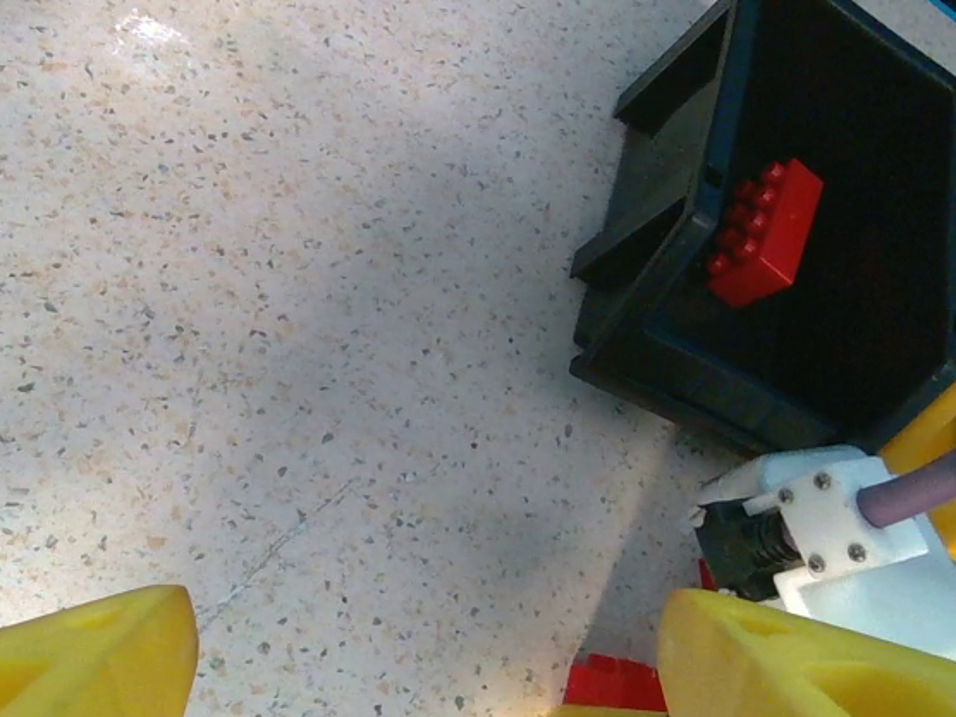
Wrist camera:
Am I closer to the black bin @ (784, 74) or to the yellow bin @ (937, 430)? Reply in plain English.
=> The closer one is the yellow bin.
